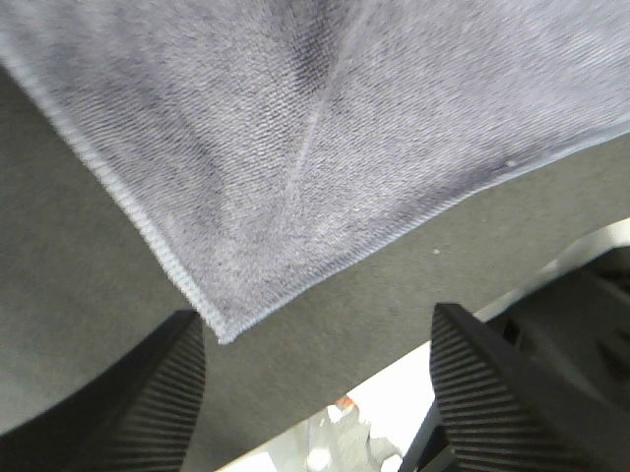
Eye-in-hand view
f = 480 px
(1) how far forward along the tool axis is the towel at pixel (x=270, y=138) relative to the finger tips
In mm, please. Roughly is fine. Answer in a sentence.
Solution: Ignoring sideways offset, the towel at pixel (x=270, y=138) is ahead of the fingertips along the gripper's axis by 65 millimeters.
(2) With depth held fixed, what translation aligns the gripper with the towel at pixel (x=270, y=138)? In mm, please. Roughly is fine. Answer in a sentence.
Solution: Pointing the fingers straight at the towel at pixel (x=270, y=138) calls for a shift of 14 millimeters to the left and 38 millimeters up.
